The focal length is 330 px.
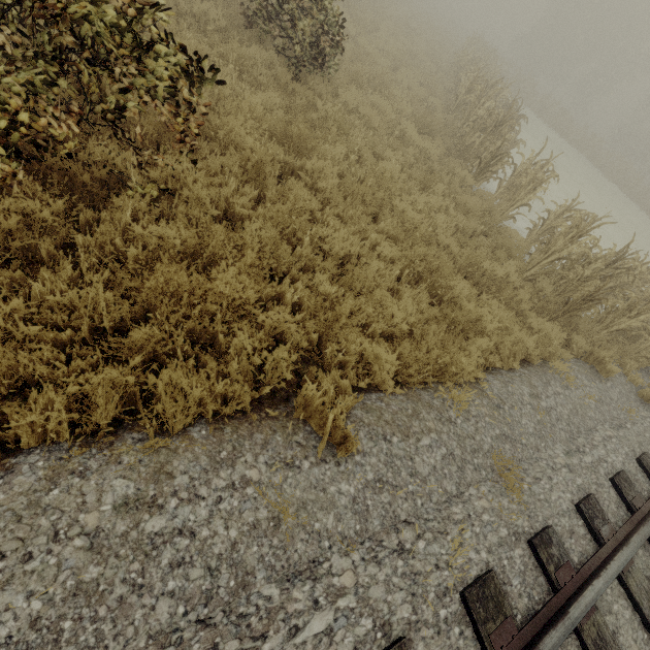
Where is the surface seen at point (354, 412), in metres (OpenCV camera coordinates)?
(0.29, 0.87, 3.30)

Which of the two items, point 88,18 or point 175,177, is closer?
point 88,18

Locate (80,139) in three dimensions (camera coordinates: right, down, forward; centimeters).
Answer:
(-263, -200, 355)

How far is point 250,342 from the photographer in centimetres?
323

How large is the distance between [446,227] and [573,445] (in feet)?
15.6

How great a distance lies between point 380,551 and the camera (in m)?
2.53

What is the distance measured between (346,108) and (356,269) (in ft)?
17.7

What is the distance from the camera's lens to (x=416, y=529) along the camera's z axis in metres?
2.58

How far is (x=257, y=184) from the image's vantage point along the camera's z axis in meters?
4.97

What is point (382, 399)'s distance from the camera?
11.9 feet

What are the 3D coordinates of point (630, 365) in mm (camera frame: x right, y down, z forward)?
(6226, 834, 6762)

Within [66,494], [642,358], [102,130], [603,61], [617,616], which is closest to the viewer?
[66,494]

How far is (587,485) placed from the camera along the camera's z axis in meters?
3.98

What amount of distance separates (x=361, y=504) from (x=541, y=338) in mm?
5115

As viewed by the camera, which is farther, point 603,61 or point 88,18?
point 603,61

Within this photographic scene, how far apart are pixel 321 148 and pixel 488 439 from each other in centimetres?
564

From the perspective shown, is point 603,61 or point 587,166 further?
point 603,61

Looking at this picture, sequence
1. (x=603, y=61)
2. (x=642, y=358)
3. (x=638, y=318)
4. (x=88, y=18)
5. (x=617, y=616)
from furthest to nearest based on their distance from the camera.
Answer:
(x=603, y=61) > (x=642, y=358) > (x=638, y=318) > (x=617, y=616) > (x=88, y=18)

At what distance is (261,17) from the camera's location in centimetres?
675

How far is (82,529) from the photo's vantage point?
188 centimetres

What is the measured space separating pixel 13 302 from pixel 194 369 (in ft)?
4.36
